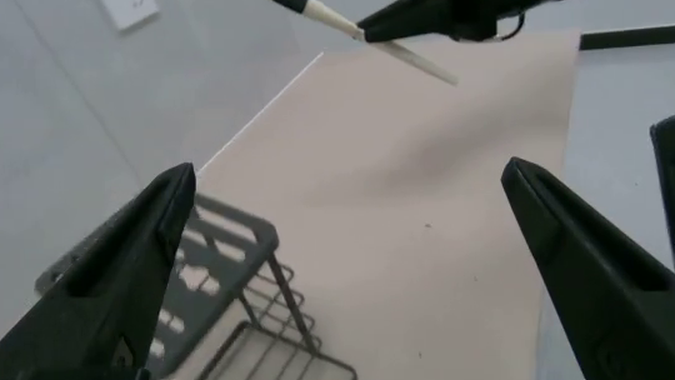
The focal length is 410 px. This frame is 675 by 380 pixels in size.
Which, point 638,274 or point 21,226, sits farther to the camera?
point 21,226

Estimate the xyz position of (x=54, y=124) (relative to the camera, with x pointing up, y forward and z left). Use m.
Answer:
(0.088, 0.532, 0.379)

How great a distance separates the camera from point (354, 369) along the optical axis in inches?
15.52

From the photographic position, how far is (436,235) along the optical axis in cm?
51.1

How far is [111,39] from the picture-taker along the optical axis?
1.958ft

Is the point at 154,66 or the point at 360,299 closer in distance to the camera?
the point at 360,299

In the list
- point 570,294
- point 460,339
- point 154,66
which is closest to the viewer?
point 570,294

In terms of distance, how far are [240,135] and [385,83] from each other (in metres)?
0.35

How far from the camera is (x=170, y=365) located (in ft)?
0.72

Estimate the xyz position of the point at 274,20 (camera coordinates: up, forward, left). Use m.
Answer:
(0.391, 0.948, 0.147)

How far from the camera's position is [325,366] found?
0.40m

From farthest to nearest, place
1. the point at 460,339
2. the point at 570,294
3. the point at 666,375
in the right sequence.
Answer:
the point at 460,339, the point at 570,294, the point at 666,375

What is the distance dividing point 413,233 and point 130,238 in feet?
1.50

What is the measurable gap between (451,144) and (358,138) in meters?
0.18

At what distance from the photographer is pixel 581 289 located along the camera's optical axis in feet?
0.31

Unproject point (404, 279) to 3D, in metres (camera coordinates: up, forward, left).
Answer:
(-0.103, 0.470, -0.076)

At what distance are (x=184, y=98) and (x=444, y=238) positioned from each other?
1.700 ft

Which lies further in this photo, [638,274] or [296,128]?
[296,128]

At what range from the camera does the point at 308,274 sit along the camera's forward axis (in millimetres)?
513

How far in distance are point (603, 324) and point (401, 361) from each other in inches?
13.05

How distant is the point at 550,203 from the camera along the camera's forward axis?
0.360ft

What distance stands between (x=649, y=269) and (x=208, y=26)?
0.82 m

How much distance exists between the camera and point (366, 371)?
1.278 ft
